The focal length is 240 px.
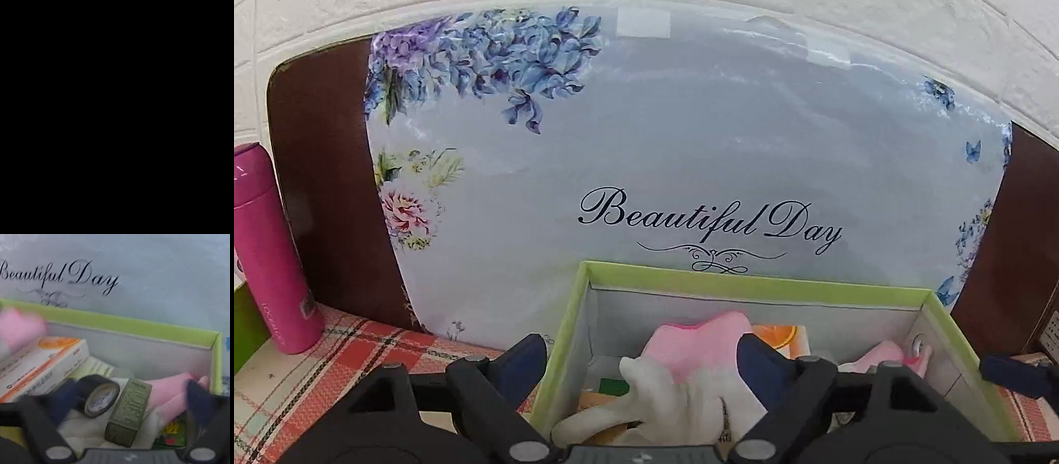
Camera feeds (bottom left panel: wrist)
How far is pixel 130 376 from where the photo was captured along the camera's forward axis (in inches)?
10.65

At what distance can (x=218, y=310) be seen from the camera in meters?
0.22

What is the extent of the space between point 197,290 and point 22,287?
0.663 ft

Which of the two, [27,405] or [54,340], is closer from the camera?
[27,405]

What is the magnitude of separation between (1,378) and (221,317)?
20.9 centimetres

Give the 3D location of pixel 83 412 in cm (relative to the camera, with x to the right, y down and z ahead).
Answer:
(-2.4, 5.0, 18.7)

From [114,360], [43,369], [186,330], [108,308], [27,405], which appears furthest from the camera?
[114,360]

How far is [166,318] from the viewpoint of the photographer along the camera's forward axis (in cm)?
23.8

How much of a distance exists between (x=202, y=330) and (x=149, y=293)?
62 millimetres

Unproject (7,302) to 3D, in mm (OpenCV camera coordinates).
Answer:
(-141, -57, 295)

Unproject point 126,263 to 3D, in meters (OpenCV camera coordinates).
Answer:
(0.011, -0.081, 0.222)

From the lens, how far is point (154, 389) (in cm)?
21.9

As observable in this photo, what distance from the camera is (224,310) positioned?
21.4cm

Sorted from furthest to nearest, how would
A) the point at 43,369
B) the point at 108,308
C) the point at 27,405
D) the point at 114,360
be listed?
1. the point at 114,360
2. the point at 108,308
3. the point at 43,369
4. the point at 27,405

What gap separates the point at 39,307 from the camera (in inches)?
10.95

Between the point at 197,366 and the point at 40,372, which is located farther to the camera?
the point at 197,366

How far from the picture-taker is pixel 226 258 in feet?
0.62

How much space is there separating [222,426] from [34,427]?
0.06m

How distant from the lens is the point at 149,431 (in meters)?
0.18

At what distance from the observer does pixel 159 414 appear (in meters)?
0.20

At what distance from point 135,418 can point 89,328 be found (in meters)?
0.12

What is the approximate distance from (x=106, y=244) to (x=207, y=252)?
0.311ft

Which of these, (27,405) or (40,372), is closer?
(27,405)
